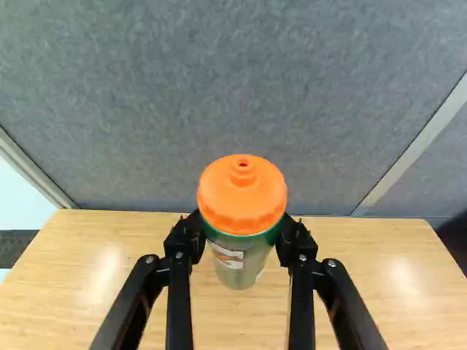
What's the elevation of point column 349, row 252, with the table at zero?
approx. 0mm

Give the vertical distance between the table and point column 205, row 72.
approx. 339mm

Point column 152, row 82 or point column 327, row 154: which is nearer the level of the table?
point column 327, row 154

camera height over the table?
approx. 421mm

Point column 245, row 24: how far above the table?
approx. 395mm

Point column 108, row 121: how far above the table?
approx. 256mm

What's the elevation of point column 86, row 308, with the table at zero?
approx. 0mm

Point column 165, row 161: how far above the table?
approx. 163mm

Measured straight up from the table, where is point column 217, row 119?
approx. 264mm

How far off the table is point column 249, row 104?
approx. 292mm

